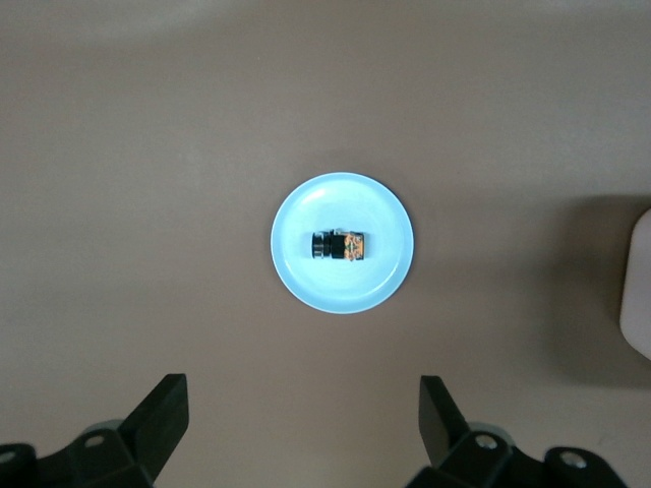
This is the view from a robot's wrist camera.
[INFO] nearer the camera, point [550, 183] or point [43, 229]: Point [550, 183]
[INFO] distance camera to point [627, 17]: 45.8 centimetres
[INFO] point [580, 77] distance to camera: 47.1 centimetres
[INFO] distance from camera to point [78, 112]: 53.6 centimetres
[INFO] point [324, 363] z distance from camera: 56.2 centimetres
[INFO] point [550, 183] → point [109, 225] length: 59.8 centimetres
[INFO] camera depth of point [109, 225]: 55.8 centimetres
